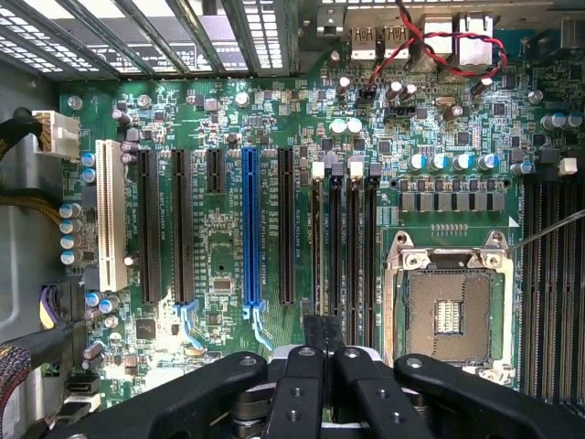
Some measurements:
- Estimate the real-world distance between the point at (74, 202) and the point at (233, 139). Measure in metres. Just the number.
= 0.103
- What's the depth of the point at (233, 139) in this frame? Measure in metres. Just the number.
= 0.209
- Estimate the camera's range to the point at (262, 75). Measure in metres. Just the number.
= 0.208
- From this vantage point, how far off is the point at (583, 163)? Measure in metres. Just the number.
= 0.198
